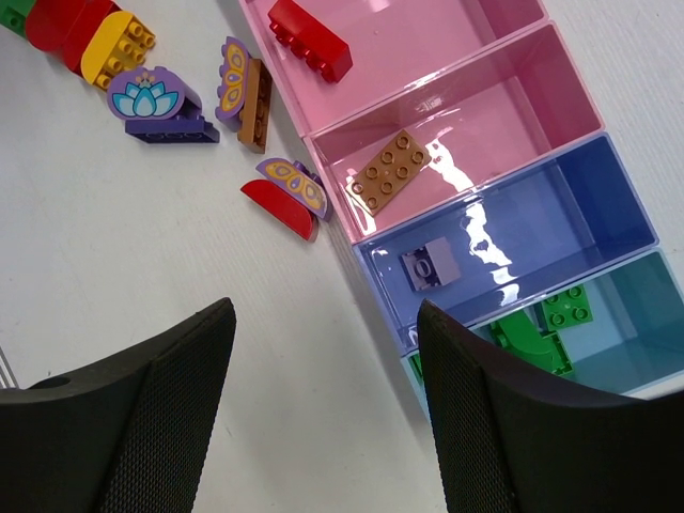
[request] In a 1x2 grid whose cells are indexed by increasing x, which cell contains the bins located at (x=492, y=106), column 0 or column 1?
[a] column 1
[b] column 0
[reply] a
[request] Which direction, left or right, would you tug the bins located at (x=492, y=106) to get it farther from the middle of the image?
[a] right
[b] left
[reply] a
